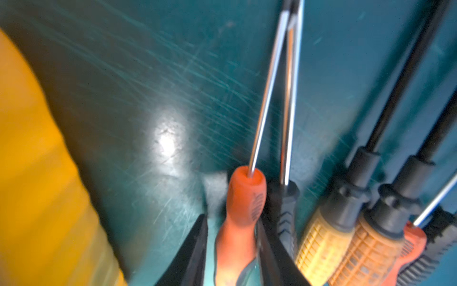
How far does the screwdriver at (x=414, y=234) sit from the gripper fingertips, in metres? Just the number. 0.112
